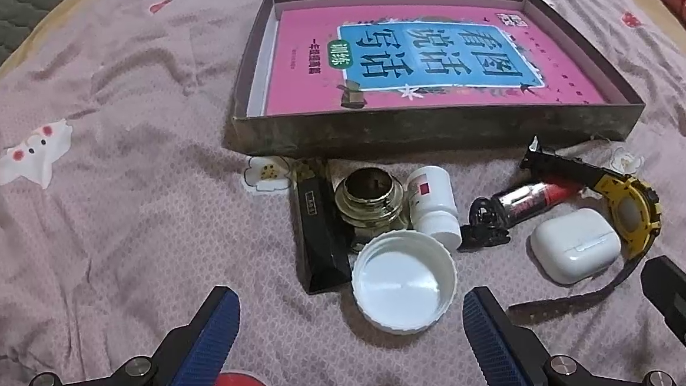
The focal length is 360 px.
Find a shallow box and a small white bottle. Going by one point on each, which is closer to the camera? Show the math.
Shallow box: at (420, 139), depth: about 22.3 cm
Small white bottle: at (434, 203), depth: about 19.4 cm
Comparison: 19.4 < 22.3
Answer: small white bottle
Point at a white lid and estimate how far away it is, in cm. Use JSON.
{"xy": [405, 284], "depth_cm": 17.2}
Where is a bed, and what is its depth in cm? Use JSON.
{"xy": [84, 122], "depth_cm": 24.6}
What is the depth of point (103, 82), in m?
0.282
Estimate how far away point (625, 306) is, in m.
0.164
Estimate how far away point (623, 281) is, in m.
0.175
